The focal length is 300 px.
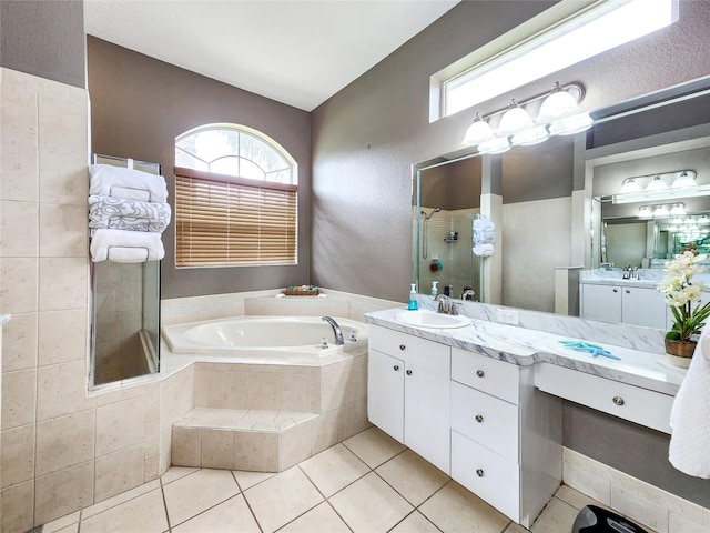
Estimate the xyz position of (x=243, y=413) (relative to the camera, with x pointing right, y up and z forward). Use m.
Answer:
(-0.70, -0.92, 1.87)

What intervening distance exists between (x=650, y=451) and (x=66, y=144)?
9.96ft

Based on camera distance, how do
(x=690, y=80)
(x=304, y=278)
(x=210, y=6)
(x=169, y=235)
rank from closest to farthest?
(x=690, y=80) → (x=210, y=6) → (x=169, y=235) → (x=304, y=278)

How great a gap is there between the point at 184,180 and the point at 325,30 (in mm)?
1783

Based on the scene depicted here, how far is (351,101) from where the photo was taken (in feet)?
9.77

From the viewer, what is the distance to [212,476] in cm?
167

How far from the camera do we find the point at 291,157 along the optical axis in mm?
3432

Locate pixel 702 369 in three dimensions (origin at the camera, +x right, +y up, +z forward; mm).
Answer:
(1029, -303, 885)

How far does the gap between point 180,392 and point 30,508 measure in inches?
27.3

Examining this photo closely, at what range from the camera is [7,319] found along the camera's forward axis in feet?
3.69

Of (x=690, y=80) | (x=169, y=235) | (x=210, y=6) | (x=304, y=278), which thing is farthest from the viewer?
(x=304, y=278)

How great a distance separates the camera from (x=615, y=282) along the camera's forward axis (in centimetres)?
144

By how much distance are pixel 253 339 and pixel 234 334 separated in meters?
0.18

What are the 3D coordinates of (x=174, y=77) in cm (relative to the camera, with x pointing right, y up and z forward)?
(-165, 173, 274)

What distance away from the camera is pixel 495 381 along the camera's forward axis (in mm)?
1330

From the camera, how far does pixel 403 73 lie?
2.46 m

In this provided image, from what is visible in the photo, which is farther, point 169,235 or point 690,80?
point 169,235

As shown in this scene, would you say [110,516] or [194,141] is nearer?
[110,516]

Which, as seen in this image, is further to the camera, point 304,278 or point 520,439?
point 304,278

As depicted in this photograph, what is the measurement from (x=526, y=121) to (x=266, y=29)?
2.02 m

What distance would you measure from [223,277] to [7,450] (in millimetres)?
1867

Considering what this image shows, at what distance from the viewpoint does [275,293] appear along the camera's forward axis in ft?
10.9

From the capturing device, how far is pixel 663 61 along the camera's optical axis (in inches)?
51.6
